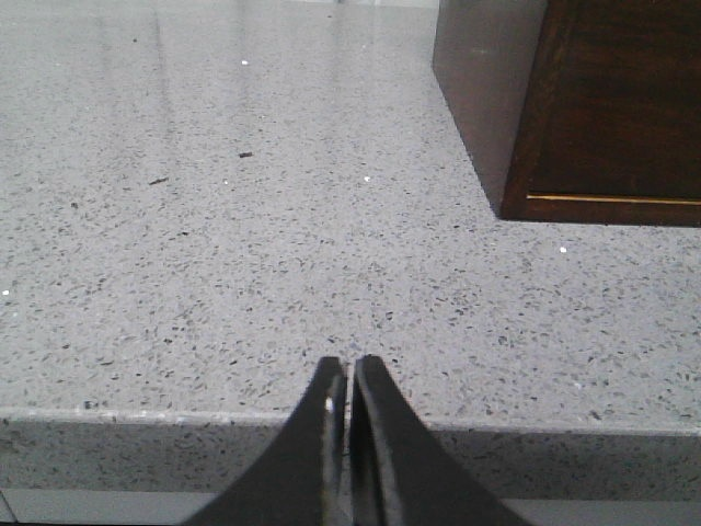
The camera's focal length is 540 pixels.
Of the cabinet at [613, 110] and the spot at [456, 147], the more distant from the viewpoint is the spot at [456, 147].
